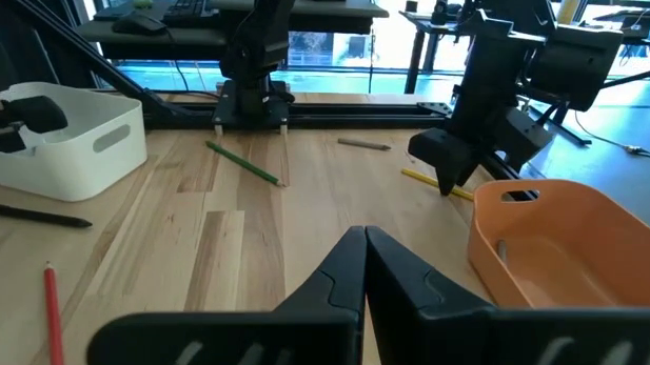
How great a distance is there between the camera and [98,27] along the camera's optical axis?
831 mm

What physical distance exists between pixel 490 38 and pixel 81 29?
2.940 ft

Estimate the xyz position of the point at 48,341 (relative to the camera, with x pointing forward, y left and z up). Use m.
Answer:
(0.268, 0.213, -0.123)

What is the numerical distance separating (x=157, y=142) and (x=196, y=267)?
27.9 centimetres

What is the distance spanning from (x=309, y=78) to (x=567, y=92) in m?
3.24

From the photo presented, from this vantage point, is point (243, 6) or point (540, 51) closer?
point (540, 51)

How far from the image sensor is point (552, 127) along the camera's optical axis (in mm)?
2871

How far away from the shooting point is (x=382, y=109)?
0.66 m

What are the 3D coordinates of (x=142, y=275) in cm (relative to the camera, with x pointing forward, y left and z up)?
(32.5, 17.1, -8.7)

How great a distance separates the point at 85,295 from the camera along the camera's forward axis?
304 mm

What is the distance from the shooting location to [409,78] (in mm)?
2605

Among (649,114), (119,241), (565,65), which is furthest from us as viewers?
(649,114)

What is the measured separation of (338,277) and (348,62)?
3635 millimetres

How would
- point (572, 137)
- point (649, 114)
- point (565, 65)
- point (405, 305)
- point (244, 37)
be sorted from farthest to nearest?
point (649, 114) > point (572, 137) > point (244, 37) > point (565, 65) > point (405, 305)

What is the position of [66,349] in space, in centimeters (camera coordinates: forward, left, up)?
(26.4, 19.6, -12.7)

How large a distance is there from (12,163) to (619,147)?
11.462 ft

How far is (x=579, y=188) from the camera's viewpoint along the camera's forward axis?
352mm

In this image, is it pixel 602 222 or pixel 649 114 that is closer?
pixel 602 222

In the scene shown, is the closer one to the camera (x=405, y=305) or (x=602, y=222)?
(x=405, y=305)

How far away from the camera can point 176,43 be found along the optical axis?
32.37 inches

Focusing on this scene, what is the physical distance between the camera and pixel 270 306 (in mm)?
305

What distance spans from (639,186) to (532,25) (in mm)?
2583

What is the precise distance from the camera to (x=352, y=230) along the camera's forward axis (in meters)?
0.10
